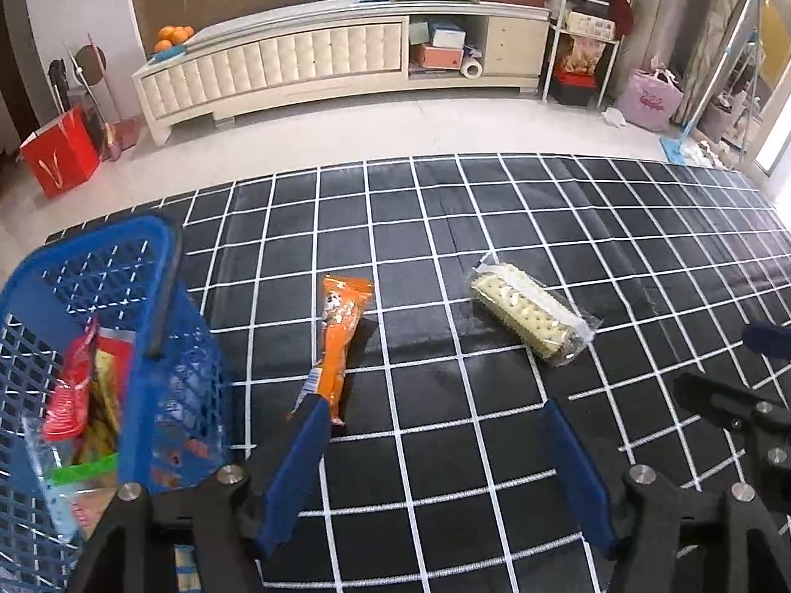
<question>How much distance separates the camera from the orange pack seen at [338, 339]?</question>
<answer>It's 22.5 cm away.</answer>
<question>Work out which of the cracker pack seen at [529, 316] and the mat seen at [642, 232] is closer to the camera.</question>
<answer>That's the cracker pack.</answer>
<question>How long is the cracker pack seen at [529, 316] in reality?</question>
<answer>Around 9.9 cm, longest side.</answer>
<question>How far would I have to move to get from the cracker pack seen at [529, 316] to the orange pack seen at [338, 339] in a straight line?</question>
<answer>12.9 cm</answer>
